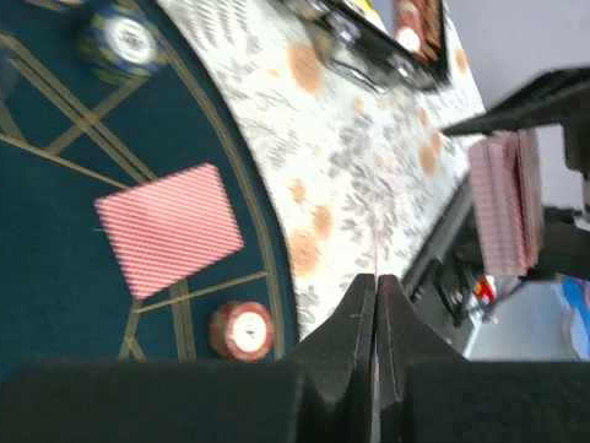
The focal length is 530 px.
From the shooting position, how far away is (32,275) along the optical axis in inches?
11.62

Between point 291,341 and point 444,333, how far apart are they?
0.250m

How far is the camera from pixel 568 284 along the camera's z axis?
0.954m

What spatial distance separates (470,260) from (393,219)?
144 millimetres

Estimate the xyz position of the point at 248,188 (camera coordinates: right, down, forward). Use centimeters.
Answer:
(-3.3, -2.5, 41.0)

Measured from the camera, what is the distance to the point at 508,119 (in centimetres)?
24.8

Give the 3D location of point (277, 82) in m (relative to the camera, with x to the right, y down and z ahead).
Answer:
(-0.013, -0.118, 0.455)

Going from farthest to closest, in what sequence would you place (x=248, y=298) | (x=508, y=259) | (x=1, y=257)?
(x=248, y=298)
(x=1, y=257)
(x=508, y=259)

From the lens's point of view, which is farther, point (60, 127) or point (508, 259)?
point (60, 127)

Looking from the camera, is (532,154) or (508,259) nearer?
(508,259)

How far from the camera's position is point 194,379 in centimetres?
3.5

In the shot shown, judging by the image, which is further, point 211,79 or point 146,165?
point 211,79

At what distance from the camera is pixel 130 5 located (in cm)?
35.7

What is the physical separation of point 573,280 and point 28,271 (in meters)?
0.943

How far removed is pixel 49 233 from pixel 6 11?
0.119m

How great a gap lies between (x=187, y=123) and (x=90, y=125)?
0.220 ft

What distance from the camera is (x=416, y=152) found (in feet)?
2.012

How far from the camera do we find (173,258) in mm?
355

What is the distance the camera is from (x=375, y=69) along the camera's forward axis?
563 millimetres

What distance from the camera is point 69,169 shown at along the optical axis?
31.6 cm

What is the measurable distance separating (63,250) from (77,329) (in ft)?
0.141

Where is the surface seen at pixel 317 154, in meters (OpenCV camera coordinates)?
(0.022, -0.061, 0.481)

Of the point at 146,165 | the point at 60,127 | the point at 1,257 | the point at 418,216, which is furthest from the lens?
the point at 418,216
